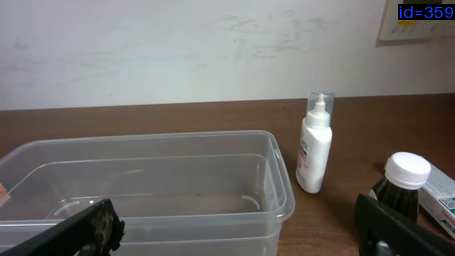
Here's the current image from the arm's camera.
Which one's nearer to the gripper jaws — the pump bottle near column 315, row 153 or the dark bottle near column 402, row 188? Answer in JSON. {"answer": "dark bottle"}
